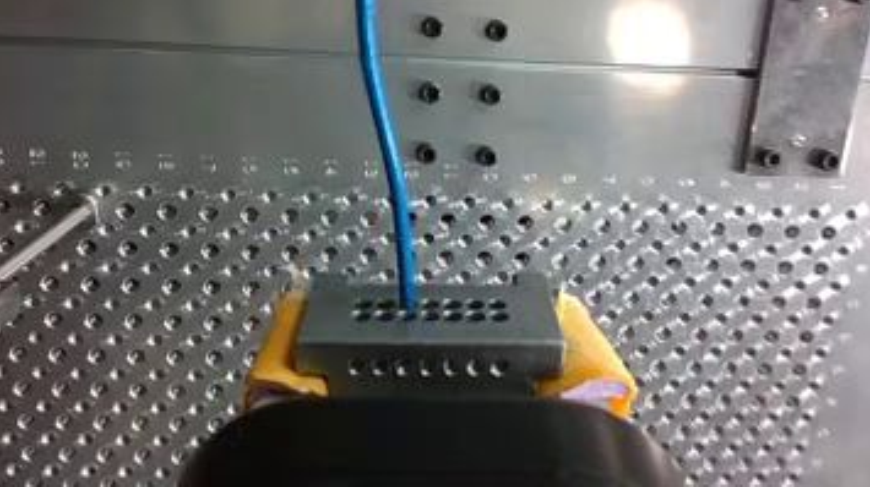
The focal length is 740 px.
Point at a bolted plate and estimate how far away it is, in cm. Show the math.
Position in the image: (805, 72)
Edges: (757, 64), (859, 81)
Size in the image = sqrt((859 - 757)**2 + (81 - 64)**2) = 103 px
Real size ~ 5.1 cm
Depth = focal length * real size / size in the image = 740 * 5.1 / 103 = 36.6 cm
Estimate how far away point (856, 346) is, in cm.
40.9
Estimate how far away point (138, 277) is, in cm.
37.6
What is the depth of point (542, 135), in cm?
36.5
